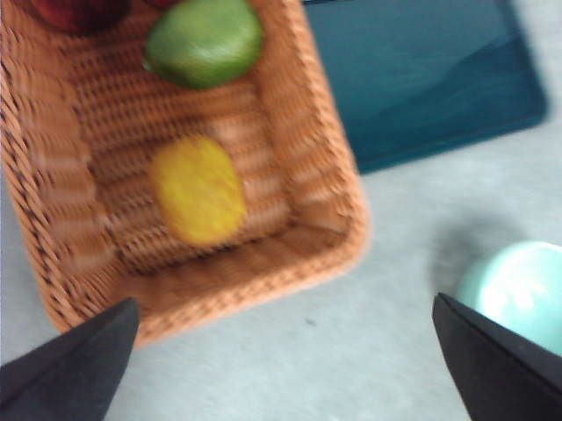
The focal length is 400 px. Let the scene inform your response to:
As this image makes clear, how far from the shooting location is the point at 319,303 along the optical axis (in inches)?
12.21

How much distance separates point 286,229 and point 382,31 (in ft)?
0.663

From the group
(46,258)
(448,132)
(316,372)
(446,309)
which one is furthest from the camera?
(448,132)

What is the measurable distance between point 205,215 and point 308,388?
0.515 ft

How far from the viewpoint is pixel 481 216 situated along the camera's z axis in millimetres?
360

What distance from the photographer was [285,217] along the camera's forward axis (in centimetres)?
30.2

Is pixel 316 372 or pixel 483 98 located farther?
pixel 483 98

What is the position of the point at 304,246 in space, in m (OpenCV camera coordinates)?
(0.011, 0.024, 0.268)

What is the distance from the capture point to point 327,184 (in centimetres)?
27.0

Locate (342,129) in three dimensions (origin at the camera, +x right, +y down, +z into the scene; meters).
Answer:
(0.045, -0.068, 0.333)

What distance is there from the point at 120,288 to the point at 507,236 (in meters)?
0.327

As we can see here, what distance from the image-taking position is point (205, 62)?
0.259m

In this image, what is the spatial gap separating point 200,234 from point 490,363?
0.183 m

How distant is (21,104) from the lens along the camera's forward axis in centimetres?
22.6

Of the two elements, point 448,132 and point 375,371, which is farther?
point 448,132

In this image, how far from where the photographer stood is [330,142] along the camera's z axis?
0.262 meters

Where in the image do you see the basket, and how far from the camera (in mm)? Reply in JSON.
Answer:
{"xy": [53, 220], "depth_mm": 221}

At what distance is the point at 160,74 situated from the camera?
0.882 ft
